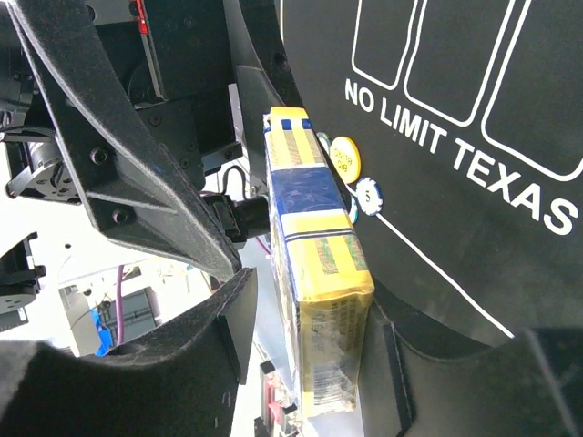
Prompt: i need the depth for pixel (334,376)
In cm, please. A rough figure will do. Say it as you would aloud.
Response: twelve centimetres

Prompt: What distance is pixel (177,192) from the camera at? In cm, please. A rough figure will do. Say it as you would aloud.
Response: fifteen centimetres

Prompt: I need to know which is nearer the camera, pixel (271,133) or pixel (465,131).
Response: pixel (271,133)

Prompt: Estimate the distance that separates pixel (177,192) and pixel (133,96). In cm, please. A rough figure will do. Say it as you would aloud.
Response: six centimetres

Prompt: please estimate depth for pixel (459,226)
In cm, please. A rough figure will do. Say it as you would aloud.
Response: thirty-one centimetres

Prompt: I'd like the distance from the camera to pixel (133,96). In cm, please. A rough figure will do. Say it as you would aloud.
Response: eighteen centimetres

